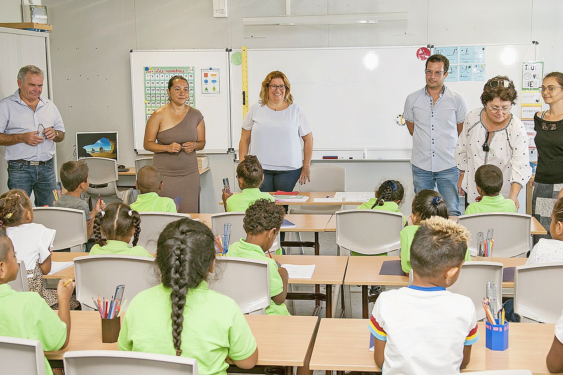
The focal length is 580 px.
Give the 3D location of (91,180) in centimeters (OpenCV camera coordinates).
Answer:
(-217, -8, 666)

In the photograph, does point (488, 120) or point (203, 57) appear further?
point (203, 57)

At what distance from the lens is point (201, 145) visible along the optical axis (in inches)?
199

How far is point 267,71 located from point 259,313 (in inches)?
179

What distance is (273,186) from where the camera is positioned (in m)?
5.22

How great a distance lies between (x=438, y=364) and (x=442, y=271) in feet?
0.95

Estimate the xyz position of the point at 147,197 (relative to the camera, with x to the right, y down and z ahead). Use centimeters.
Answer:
(-95, 7, 410)

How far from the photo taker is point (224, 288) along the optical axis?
2669 millimetres

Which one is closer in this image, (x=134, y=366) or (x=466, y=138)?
(x=134, y=366)

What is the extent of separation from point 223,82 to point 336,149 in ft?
5.18

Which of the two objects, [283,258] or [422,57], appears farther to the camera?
[422,57]

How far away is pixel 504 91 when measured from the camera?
4.05m

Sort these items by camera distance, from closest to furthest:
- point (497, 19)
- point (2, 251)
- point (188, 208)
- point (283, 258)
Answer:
1. point (2, 251)
2. point (283, 258)
3. point (188, 208)
4. point (497, 19)

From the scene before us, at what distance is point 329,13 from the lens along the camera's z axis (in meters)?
6.71

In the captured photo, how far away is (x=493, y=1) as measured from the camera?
21.1ft

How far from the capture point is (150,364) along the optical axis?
1.63 metres

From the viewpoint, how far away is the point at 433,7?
6521mm

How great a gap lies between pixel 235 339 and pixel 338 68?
5.31m

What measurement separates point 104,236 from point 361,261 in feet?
4.61

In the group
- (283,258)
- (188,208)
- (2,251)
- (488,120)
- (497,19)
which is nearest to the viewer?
(2,251)

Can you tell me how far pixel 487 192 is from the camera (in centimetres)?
373

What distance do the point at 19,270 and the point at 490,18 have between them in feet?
18.6

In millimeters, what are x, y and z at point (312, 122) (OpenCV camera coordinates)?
(369, -772, 6911)
